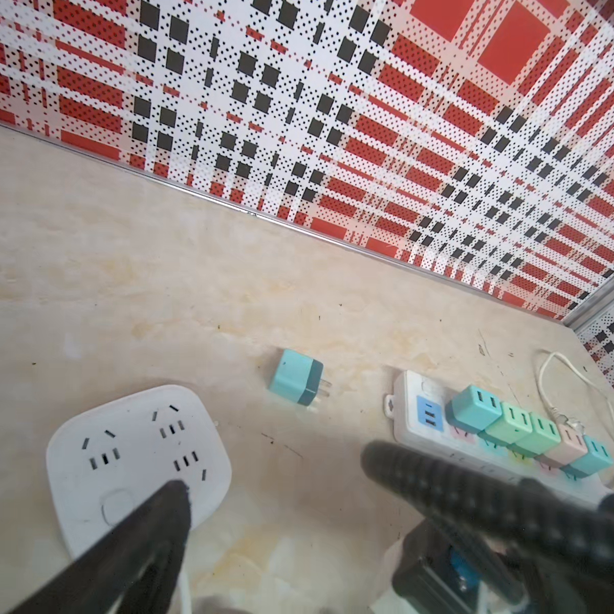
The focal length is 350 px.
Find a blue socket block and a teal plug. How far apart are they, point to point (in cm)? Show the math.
Blue socket block: pixel (474, 410), depth ≈ 37.1 cm
Teal plug: pixel (297, 378), depth ≈ 34.0 cm
Gap across the image ≈ 18.9 cm
Depth gap = 37.1 - 34.0 = 3.1 cm
Distance = sqrt(gap across the image^2 + depth gap^2) = sqrt(18.9^2 + 3.1^2) = 19.2 cm
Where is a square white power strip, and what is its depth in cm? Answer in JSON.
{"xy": [147, 440], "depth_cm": 24.1}
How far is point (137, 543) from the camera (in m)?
0.07
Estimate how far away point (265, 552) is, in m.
0.26
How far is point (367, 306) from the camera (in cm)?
51.2
